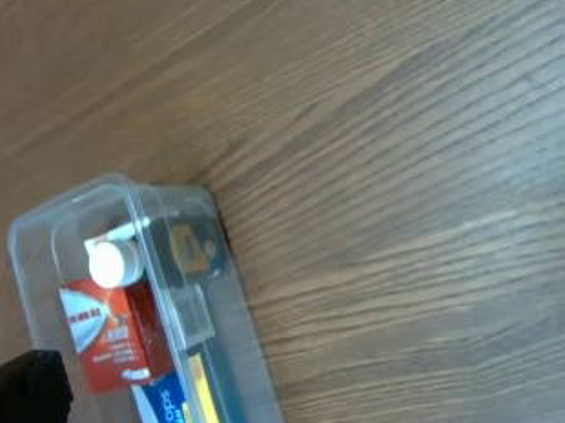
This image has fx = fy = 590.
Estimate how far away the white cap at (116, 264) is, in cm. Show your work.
Physical size: about 3.2 cm
Endpoints: (114, 240), (118, 284)
Size in the image = sqrt((118 - 114)^2 + (284 - 240)^2) = 44 px
Distance = focal length * physical size / size in the image = 590 * 3.2 / 44 = 42.9 cm
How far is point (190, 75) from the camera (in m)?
0.494
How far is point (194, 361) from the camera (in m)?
0.408
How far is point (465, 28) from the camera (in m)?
0.395
